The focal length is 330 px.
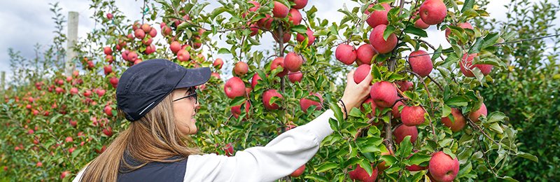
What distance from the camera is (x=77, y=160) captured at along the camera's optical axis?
2.82 meters

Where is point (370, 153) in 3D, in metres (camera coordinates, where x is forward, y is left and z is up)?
(1.12, -0.31, -0.21)

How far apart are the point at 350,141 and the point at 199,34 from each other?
196 centimetres

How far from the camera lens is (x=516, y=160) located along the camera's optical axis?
9.96ft

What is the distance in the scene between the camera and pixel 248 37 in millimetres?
1744

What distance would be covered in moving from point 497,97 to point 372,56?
2563 mm

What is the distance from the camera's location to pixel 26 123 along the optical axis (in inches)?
173

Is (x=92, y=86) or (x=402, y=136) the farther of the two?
(x=92, y=86)

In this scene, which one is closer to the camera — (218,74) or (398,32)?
(398,32)

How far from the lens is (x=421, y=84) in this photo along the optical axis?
1476 millimetres

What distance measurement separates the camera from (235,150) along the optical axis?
3.21 m

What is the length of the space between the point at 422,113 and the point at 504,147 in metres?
0.33

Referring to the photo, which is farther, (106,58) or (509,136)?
(106,58)

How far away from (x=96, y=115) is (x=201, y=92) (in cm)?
138

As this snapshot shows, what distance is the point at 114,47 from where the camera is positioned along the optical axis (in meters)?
3.20

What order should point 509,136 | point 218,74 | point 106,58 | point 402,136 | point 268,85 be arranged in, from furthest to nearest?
1. point 106,58
2. point 218,74
3. point 268,85
4. point 402,136
5. point 509,136

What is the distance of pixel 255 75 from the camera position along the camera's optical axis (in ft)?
5.52

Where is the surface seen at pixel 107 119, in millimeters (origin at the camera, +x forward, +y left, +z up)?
(2938, 1528, -251)

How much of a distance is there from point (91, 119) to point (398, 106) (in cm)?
282

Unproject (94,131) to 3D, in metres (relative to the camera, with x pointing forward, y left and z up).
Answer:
(2.91, 1.63, -0.35)

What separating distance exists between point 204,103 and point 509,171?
106 inches

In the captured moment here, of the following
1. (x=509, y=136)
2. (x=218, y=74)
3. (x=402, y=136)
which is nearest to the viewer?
(x=509, y=136)

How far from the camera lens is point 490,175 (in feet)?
10.2
